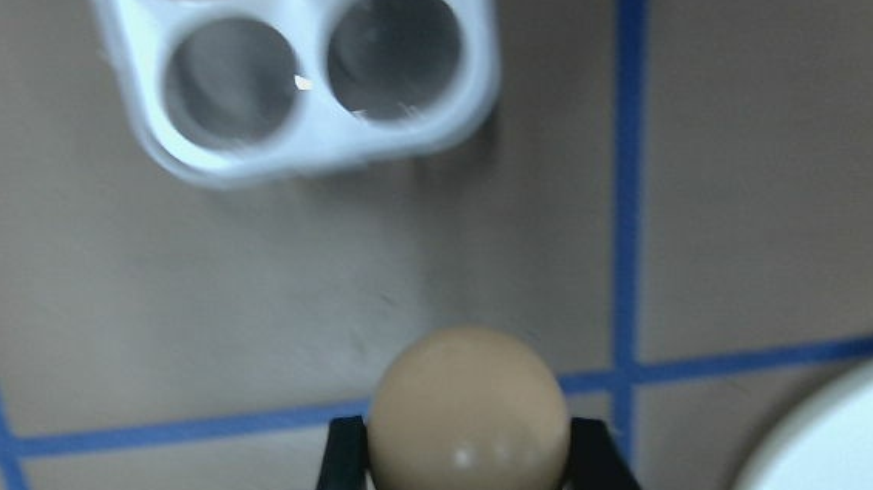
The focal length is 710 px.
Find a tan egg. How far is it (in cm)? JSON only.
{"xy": [468, 438], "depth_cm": 13.0}
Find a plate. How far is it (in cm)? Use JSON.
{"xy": [821, 476], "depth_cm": 30.8}
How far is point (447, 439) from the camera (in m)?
0.130
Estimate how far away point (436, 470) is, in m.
0.130
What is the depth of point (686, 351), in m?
0.285
